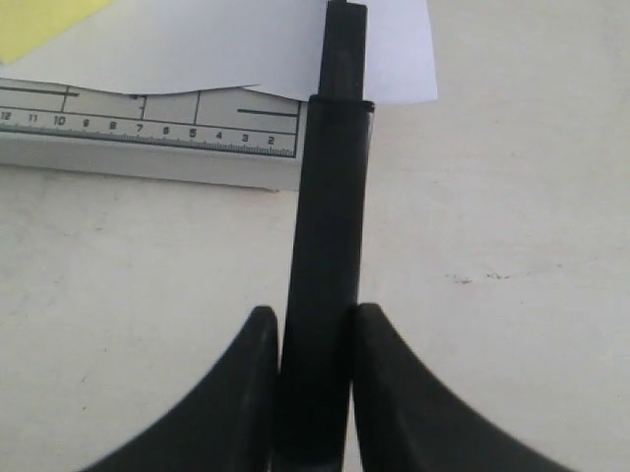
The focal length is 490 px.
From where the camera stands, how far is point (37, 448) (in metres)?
0.202

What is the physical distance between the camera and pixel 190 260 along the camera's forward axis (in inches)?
8.84

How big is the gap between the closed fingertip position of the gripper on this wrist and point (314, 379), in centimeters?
1.9

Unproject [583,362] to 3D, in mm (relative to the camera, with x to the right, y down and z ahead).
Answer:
(113, 63, 203)

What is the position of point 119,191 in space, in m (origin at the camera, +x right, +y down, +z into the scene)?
(-0.091, -0.008, 0.234)

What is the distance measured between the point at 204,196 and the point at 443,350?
0.421 feet

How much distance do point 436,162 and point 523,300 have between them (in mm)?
72

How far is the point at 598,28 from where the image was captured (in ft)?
0.796

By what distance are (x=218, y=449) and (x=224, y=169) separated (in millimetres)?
162

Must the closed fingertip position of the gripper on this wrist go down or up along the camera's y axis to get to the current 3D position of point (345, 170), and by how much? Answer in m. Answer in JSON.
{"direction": "up", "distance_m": 0.043}

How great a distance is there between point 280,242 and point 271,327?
0.410ft

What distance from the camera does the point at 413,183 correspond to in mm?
226

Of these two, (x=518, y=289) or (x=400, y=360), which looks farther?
(x=518, y=289)

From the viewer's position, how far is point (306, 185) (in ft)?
0.371

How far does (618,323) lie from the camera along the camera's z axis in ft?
0.679

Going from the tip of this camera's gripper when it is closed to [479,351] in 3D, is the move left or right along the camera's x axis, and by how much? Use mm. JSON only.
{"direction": "right", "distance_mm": 71}

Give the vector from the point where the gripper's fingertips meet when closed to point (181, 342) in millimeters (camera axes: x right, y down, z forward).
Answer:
(-56, 24, 93)

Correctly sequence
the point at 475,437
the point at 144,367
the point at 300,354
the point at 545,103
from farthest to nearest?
the point at 545,103 > the point at 144,367 > the point at 300,354 > the point at 475,437

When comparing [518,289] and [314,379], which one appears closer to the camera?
[314,379]

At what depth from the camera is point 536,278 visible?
21.4 cm

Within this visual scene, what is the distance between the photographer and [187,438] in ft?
0.220

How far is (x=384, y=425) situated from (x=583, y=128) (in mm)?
209

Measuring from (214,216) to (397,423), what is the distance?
0.567 feet

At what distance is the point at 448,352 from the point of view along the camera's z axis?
20.5 centimetres

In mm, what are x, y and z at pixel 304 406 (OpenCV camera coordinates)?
(-1, 41, 100)

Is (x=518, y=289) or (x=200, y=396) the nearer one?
(x=200, y=396)

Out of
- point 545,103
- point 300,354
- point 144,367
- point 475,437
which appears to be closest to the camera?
point 475,437
